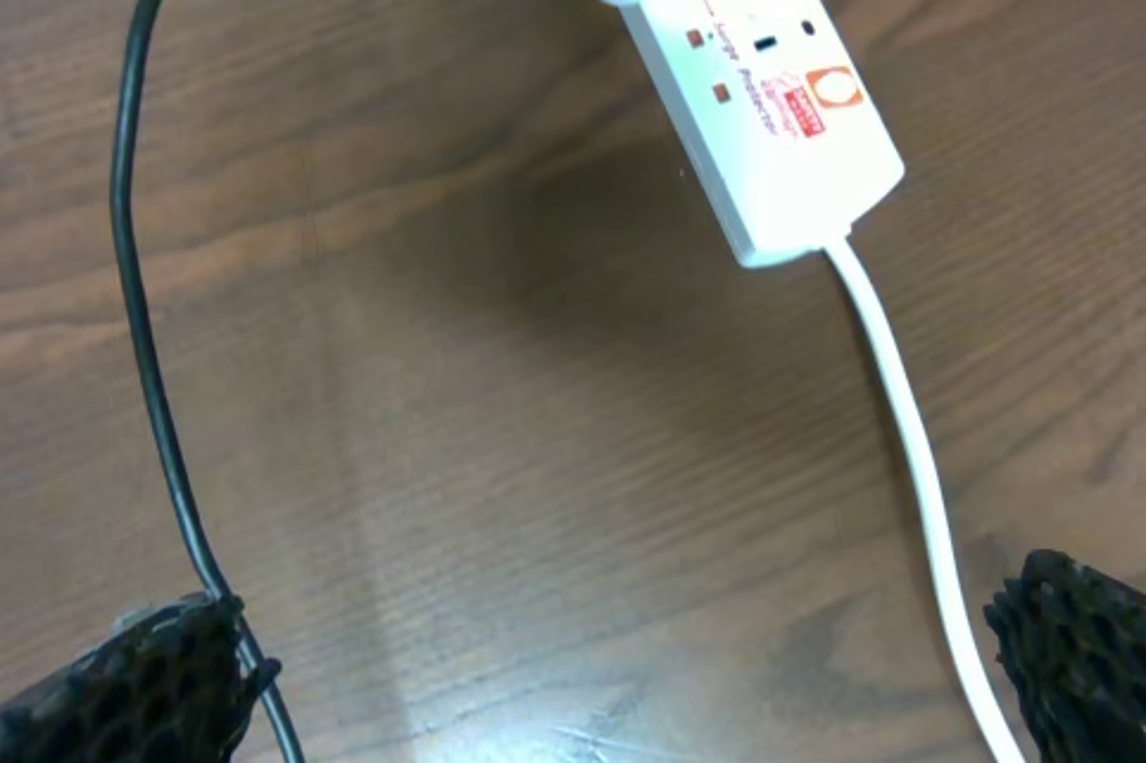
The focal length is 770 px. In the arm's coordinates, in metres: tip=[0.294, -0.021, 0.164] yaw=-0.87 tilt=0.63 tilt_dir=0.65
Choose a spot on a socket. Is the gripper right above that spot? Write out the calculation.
Socket: at (759, 72)
Going straight down, the gripper lands at: (580, 570)
Offset right in the image ~ 0.060 m
Offset up in the image ~ 0.169 m
Image right, in the arm's axes = (cos(yaw), sin(yaw)) = (cos(-0.87), sin(-0.87)) = (0.645, -0.764)
Image up, in the arm's axes = (-sin(yaw), cos(yaw)) = (0.764, 0.645)
Move = offset right * image right + offset up * image up = 0.060 * (0.645, -0.764) + 0.169 * (0.764, 0.645) = (0.168, 0.063) m
Target = tip + move = (0.294, -0.021) + (0.168, 0.063) = (0.462, 0.042) m
Length of the move = sqrt(0.168**2 + 0.063**2) = 0.179 m
Lined up (within 0.02 m)? 0.179 >= 0.02, so no
